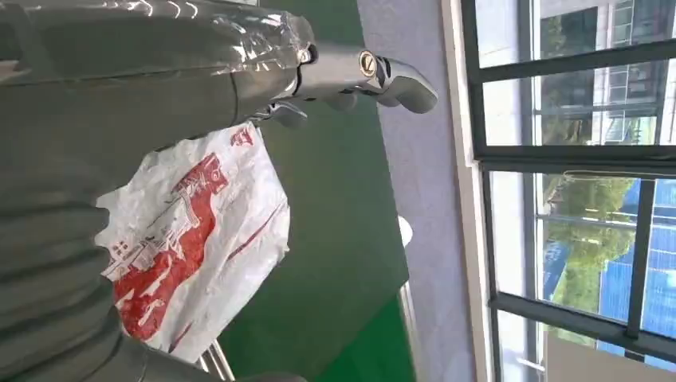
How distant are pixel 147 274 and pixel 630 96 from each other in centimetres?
254.9

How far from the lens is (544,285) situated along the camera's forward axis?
274.0cm

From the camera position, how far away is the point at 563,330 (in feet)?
8.679

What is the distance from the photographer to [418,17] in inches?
76.68

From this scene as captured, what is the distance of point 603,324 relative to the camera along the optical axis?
8.193 ft

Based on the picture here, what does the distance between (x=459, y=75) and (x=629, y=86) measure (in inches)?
37.19

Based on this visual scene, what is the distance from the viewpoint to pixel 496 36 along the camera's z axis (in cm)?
225.2

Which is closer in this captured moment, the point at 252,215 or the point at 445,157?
the point at 252,215

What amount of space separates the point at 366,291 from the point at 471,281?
7.809 feet

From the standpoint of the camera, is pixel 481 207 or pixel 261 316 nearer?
pixel 261 316

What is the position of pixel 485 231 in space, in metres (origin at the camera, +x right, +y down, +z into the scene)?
(1.122, 0.309, 2.694)

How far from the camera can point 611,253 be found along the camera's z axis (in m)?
2.363

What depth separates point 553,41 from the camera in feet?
6.896

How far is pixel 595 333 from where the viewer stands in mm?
2504

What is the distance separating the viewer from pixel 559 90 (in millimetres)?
2163

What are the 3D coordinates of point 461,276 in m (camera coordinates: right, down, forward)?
(0.925, 0.659, 2.655)

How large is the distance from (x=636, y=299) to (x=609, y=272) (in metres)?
0.224

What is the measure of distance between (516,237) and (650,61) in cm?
144.8

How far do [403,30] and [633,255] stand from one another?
83.82 inches

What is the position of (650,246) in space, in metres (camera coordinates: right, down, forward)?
(1.990, 0.351, 2.181)

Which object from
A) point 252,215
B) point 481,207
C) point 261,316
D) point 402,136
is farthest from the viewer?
point 481,207

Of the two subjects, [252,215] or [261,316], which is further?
[261,316]

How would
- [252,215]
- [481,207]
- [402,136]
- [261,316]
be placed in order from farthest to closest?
[481,207], [402,136], [261,316], [252,215]
